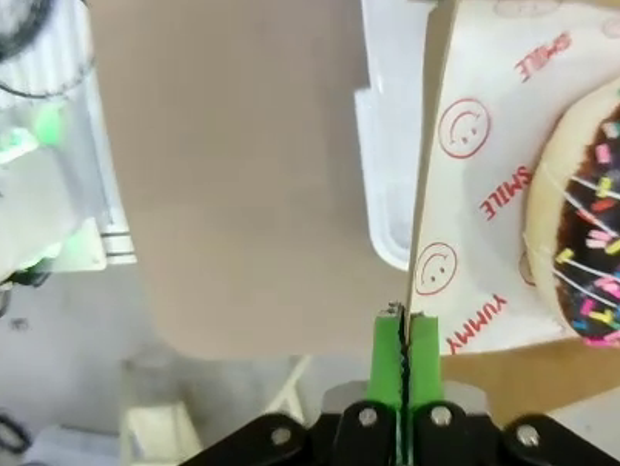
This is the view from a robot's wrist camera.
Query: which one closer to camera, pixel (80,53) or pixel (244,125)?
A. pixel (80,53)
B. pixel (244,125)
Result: B. pixel (244,125)
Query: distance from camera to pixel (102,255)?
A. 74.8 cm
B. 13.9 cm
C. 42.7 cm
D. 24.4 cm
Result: A. 74.8 cm
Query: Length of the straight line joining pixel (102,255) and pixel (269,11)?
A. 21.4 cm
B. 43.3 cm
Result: B. 43.3 cm
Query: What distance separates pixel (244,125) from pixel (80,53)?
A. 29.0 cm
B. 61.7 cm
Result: A. 29.0 cm
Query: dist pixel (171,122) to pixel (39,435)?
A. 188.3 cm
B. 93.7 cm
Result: A. 188.3 cm
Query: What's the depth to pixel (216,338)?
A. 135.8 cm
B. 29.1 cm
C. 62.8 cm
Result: C. 62.8 cm
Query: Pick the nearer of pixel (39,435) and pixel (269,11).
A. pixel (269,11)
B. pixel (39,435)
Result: A. pixel (269,11)
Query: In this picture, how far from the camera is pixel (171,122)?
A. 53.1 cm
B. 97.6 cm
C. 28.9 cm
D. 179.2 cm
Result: A. 53.1 cm
